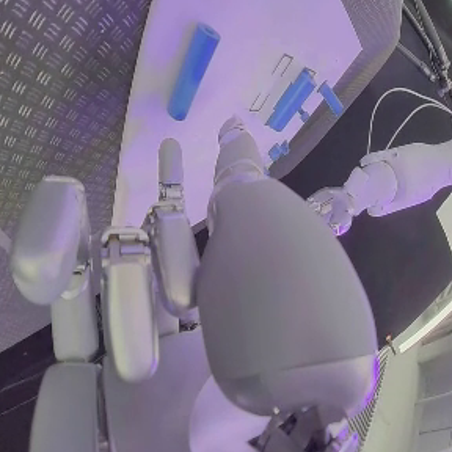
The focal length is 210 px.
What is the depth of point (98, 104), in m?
0.107
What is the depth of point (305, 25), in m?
0.156
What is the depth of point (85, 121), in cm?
10.9
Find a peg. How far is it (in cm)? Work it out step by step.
Pixel: (193, 71)
Edge pixels: (171, 116), (209, 28)
Span in pixels = √((209 − 171)² + (116 − 28)²) = 96 px
Actual span ≈ 4.9 cm
Depth = focal length × actual span / span in pixels = 210 × 4.9 / 96 = 10.7 cm
